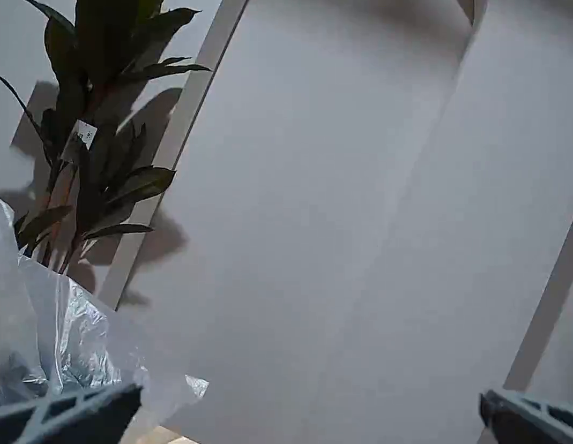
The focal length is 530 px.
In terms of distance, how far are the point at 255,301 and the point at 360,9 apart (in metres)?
1.092

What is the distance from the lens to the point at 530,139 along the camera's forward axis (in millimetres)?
1558

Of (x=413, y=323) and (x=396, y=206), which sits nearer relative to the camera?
(x=413, y=323)

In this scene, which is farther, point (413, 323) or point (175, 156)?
point (175, 156)

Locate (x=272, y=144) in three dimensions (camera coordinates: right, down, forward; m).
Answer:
(-0.051, -0.273, 1.832)

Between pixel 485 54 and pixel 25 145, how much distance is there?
151.6 cm

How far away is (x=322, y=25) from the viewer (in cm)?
183.5

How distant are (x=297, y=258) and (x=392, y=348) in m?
0.449

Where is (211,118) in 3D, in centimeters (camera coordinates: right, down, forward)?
(-26.8, -36.9, 185.9)

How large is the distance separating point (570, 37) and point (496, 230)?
663mm

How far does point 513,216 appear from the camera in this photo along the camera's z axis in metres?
1.553

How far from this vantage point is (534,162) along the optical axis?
5.097 ft

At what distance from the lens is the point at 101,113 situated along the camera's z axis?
5.347 feet

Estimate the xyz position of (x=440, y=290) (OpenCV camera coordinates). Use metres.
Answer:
(0.470, 0.207, 1.570)

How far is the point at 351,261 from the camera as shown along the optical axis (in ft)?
5.838

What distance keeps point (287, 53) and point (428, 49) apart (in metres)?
0.495

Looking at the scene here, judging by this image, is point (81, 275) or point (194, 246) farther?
point (194, 246)

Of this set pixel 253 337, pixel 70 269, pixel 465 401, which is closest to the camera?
pixel 465 401

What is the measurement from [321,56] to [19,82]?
3.676 ft

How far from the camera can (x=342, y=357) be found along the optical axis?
5.247 ft

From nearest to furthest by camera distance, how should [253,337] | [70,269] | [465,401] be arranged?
1. [465,401]
2. [70,269]
3. [253,337]

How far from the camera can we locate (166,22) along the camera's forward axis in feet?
4.783

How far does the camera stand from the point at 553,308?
170.5 cm
